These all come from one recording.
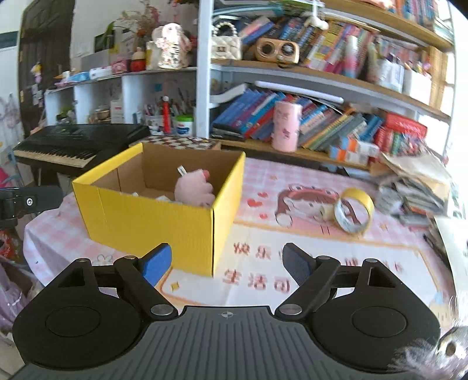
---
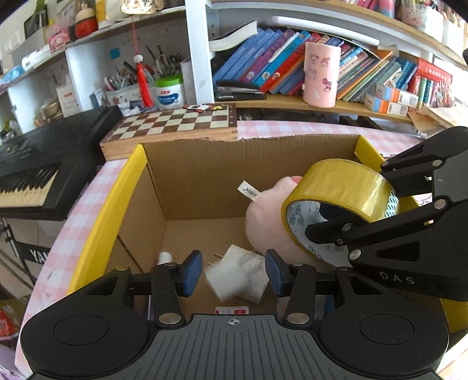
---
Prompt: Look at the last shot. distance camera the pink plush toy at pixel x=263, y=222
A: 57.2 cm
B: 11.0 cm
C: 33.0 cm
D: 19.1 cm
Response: D

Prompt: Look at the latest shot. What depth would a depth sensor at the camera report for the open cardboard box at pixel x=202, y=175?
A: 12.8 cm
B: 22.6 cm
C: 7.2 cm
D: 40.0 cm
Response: B

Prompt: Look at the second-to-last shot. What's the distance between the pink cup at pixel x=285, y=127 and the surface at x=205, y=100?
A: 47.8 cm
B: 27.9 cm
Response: B

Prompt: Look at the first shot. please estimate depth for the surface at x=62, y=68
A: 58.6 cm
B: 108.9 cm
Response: B

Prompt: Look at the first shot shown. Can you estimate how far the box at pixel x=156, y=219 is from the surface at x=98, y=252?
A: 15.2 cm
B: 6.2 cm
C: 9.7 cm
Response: A

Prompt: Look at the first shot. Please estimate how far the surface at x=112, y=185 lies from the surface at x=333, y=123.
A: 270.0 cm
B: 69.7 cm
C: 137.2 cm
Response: B

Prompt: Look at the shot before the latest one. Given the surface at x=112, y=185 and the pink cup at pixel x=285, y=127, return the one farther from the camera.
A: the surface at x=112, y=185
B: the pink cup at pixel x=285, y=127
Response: B

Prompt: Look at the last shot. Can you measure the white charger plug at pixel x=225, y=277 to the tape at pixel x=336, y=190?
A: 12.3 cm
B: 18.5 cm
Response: A

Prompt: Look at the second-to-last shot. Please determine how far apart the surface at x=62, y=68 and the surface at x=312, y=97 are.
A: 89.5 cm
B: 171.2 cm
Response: B

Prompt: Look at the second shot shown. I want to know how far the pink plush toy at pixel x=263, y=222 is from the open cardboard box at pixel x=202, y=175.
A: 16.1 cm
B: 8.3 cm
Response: B

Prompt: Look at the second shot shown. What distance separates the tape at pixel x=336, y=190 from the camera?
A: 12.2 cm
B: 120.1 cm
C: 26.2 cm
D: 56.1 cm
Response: A

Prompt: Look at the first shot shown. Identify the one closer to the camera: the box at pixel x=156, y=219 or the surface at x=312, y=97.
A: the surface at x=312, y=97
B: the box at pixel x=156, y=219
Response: B

